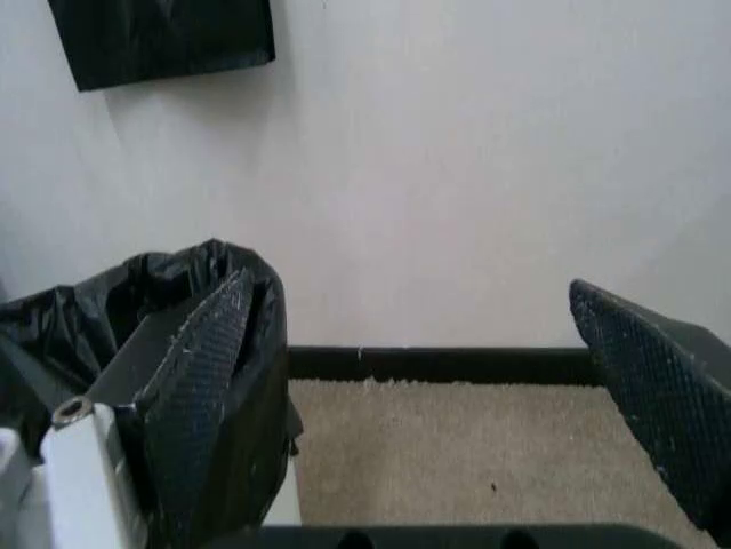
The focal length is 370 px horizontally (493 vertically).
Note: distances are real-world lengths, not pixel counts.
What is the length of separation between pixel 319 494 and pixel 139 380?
1.634 feet

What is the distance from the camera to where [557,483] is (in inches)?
18.54

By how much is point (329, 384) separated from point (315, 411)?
0.160ft

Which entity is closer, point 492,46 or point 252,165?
point 492,46

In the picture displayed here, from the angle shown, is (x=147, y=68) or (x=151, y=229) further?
(x=151, y=229)

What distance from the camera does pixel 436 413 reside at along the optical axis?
582 mm

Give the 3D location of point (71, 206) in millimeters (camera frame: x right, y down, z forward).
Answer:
(-502, -91, 637)

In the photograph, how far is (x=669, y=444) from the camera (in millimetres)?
78

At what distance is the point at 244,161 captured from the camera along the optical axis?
1.817 ft

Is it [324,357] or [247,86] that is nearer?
[247,86]

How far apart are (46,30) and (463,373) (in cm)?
73.7

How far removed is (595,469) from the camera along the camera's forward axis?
0.477 m

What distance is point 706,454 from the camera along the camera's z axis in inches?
2.74

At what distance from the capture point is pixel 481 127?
0.476 metres

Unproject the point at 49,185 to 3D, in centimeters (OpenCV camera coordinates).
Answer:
(-53.3, -11.6, 62.8)

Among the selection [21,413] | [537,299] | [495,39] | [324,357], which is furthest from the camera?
[324,357]

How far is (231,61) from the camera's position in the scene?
1.510ft

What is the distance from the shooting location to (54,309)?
357mm

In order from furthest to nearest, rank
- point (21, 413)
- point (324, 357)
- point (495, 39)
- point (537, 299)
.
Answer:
1. point (324, 357)
2. point (537, 299)
3. point (495, 39)
4. point (21, 413)

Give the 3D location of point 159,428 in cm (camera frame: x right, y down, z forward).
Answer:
(-3.7, 2.1, 6.7)

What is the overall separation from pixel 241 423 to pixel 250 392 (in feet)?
0.057

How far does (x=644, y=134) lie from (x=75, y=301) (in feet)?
2.141

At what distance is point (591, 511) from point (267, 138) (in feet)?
1.826
